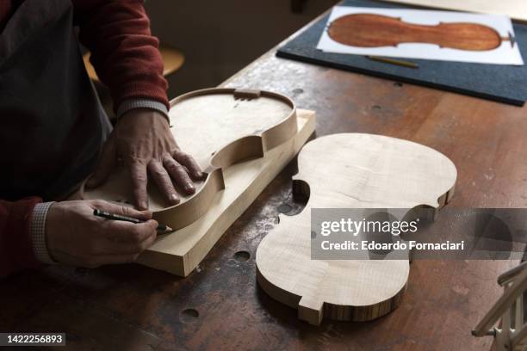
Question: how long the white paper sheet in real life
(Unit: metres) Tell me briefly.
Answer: About 0.372 m, I think.

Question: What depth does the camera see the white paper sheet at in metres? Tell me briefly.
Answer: 1.654 m.

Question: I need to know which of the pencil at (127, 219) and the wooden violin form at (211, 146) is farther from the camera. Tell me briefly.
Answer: That's the wooden violin form.

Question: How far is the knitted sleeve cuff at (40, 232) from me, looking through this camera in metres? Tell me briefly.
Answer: I'd estimate 1.047 m.

